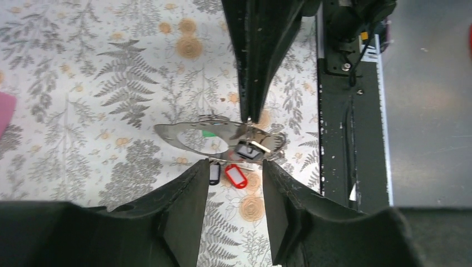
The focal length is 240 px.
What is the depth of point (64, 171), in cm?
34.7
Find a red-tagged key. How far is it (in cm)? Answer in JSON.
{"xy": [235, 174], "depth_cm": 37.4}
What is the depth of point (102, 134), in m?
0.365
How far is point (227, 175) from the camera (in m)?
0.373
